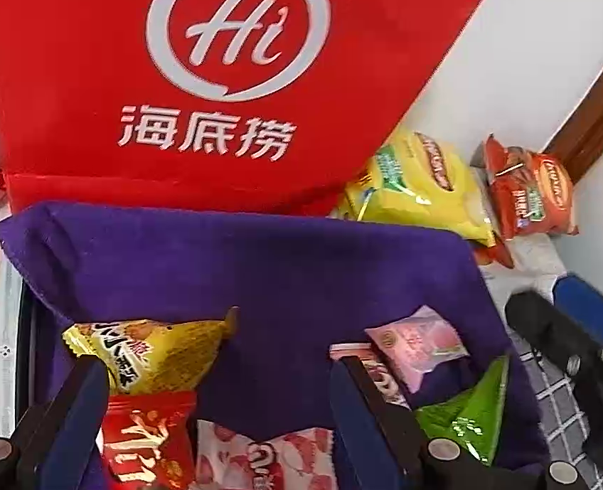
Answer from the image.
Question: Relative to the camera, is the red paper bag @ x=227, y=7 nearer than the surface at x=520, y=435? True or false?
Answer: True

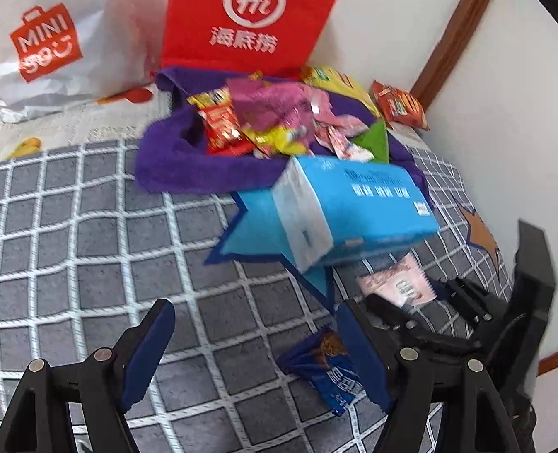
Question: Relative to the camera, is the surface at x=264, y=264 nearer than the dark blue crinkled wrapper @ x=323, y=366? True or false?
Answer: False

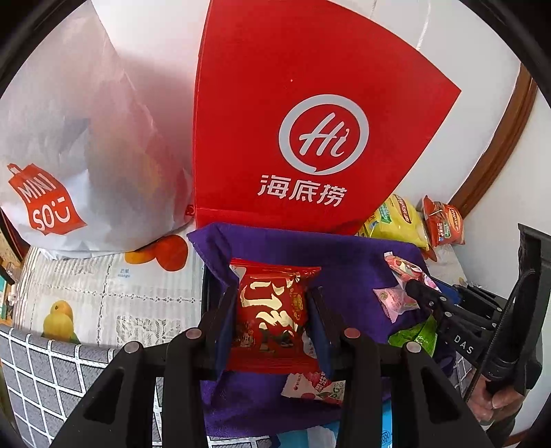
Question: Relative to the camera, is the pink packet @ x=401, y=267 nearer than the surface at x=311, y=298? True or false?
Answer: False

